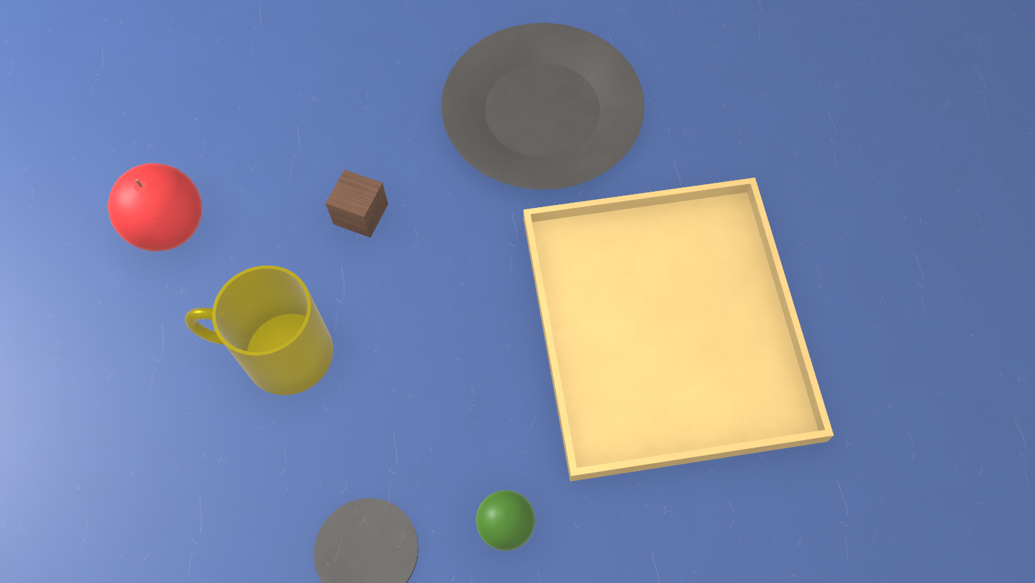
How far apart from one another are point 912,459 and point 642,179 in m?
0.36

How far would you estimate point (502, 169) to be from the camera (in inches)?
37.14

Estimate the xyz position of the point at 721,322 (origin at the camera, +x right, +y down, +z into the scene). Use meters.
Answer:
(0.191, 0.029, 0.880)

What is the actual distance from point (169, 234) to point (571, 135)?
406 mm

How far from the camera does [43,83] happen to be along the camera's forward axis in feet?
3.31

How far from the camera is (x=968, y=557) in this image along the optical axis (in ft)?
2.59

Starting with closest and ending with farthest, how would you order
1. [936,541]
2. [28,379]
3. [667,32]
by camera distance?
1. [936,541]
2. [28,379]
3. [667,32]

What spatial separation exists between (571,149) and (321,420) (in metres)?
0.37

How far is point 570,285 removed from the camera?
2.947 ft

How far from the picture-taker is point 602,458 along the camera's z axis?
82.7cm

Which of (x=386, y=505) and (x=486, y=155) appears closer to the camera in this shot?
(x=386, y=505)

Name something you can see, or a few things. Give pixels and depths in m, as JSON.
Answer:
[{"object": "tray", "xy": [670, 330], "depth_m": 0.878}, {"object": "block", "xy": [357, 203], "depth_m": 0.896}]

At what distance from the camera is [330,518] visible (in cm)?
80.6

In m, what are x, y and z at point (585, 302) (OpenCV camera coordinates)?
(0.065, 0.011, 0.890)

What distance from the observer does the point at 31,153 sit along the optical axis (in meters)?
0.97

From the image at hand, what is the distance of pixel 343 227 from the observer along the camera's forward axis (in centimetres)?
93.0

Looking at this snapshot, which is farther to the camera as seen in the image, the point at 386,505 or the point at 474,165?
the point at 474,165

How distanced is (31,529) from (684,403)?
1.898 ft
